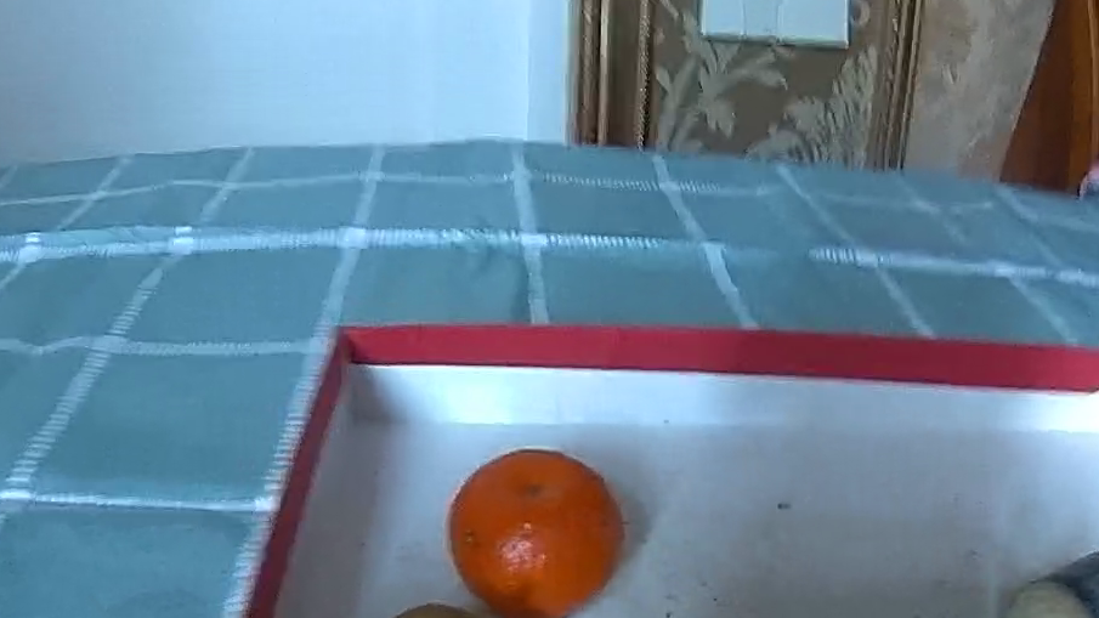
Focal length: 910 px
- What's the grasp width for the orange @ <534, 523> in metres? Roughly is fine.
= 0.04
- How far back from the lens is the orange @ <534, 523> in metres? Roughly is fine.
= 0.21
